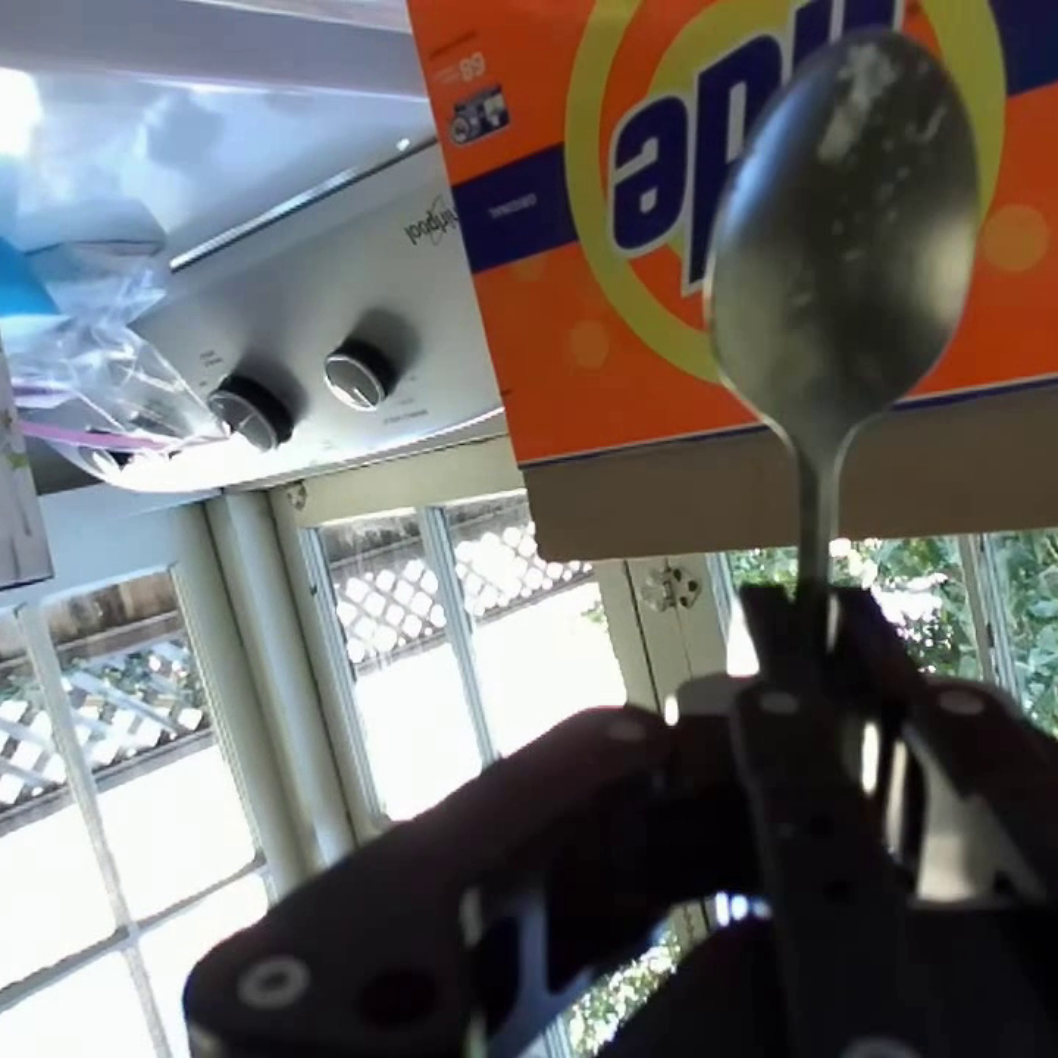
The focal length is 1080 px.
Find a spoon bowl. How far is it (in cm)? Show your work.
Position in the image: (848, 234)
Edges: (714, 223), (952, 334)
Span in the image = sqrt((952 - 714)^2 + (334 - 223)^2) = 263 px
True span ≈ 3.6 cm
Depth = focal length * true span / span in the image = 1080 * 3.6 / 263 = 14.8 cm
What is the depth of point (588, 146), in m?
0.323
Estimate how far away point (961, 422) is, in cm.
27.3
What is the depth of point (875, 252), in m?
0.141
